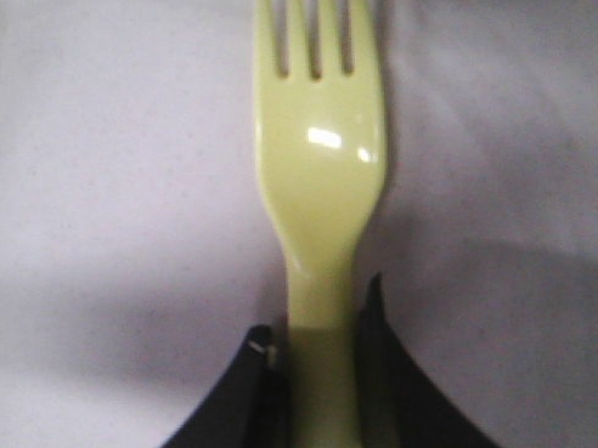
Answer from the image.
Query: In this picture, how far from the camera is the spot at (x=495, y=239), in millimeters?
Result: 120 mm
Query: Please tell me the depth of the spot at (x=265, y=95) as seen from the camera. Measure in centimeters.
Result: 11.1 cm
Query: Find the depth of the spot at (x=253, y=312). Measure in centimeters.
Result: 12.7 cm
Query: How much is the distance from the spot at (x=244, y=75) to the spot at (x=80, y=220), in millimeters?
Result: 45 mm
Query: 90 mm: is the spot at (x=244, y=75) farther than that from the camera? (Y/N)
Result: Y
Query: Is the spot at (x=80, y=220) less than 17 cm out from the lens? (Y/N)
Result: Y
